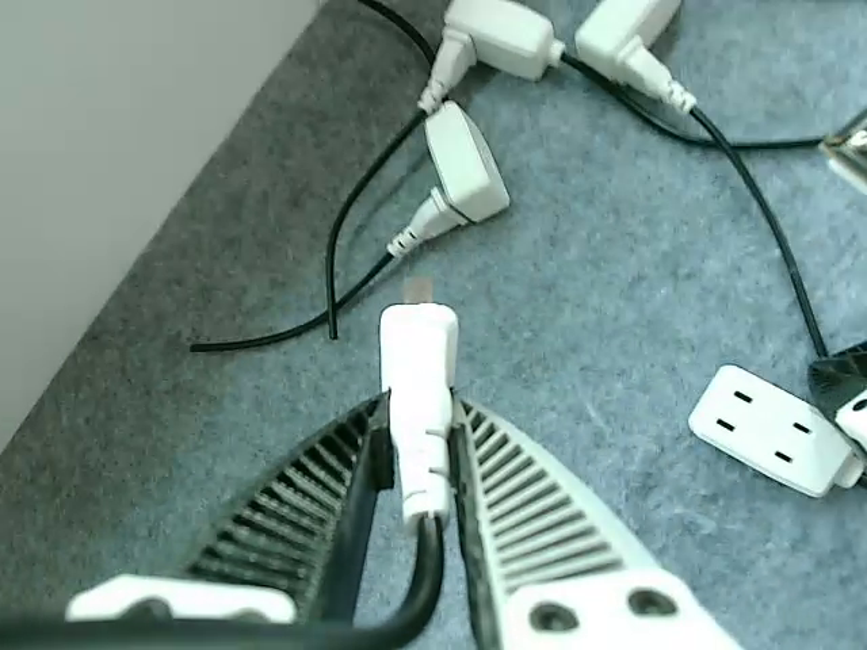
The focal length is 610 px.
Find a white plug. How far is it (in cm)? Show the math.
Pixel: (416, 355)
Endpoints: (419, 304), (419, 513)
Apparent size = 513 − 304 = 209 px
True size ≈ 4.3 cm
Distance = focal length × true size ÷ apparent size = 610 × 4.3 ÷ 209 = 12.6 cm
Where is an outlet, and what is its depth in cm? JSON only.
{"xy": [778, 431], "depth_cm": 21.9}
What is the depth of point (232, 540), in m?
0.09
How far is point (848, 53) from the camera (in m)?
0.25
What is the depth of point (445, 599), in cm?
27.1
